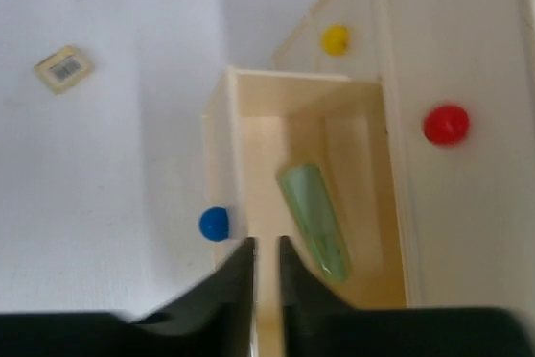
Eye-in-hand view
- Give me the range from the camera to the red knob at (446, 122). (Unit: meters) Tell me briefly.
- Estimated at 0.160 m.
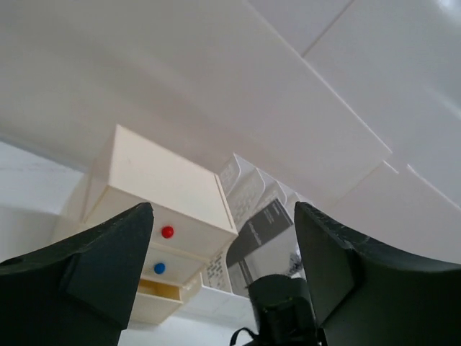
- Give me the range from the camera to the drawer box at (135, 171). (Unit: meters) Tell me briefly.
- Estimated at 0.419 m.
